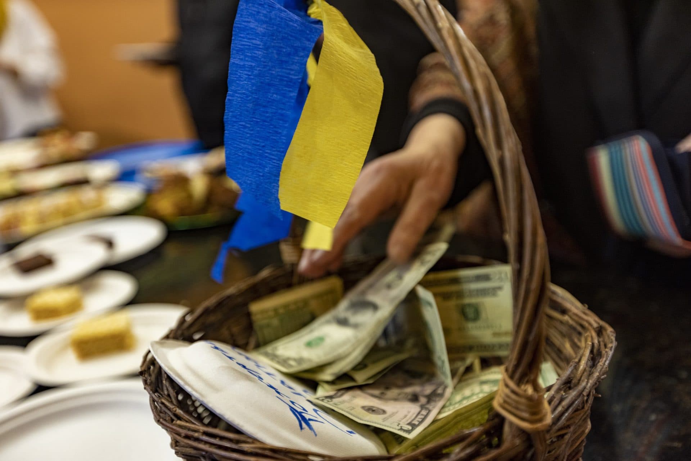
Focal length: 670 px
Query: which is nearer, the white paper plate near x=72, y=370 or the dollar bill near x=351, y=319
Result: the dollar bill
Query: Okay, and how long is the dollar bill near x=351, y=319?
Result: 0.152 m
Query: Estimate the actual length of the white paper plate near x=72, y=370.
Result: 0.154 m
